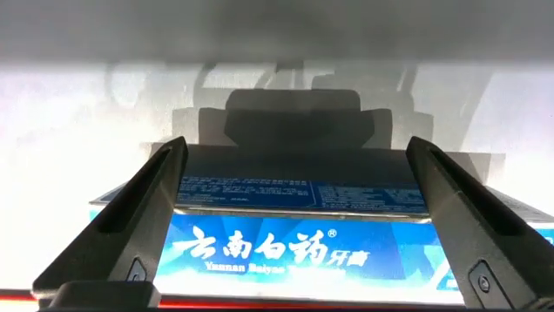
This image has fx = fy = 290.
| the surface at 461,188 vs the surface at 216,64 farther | the surface at 216,64 |
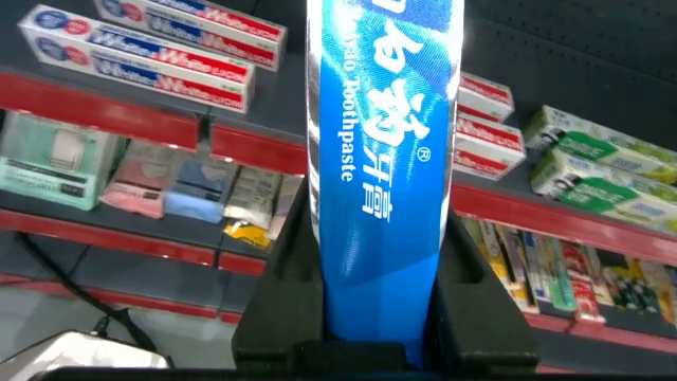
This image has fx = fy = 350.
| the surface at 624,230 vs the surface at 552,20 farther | the surface at 552,20 |
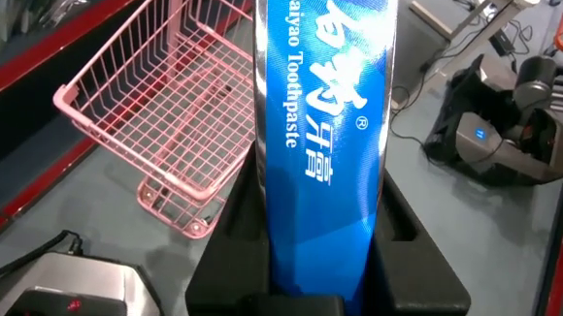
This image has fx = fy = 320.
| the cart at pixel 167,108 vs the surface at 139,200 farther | the cart at pixel 167,108 |
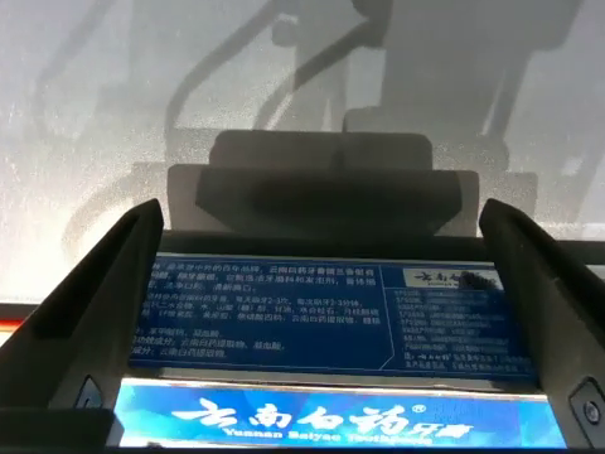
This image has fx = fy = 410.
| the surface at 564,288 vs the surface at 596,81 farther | the surface at 596,81 |
